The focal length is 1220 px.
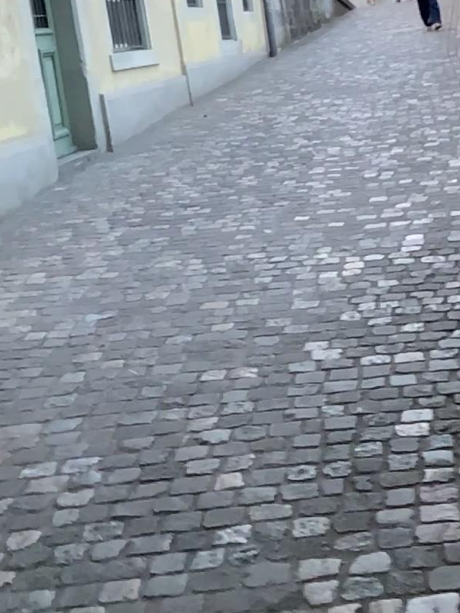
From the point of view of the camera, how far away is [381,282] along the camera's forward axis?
4.81 metres

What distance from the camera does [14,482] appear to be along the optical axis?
3460mm

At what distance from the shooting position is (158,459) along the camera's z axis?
346cm

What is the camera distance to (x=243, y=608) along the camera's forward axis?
2.65 metres

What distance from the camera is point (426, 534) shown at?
2822mm

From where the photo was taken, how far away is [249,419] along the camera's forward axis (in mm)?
3651
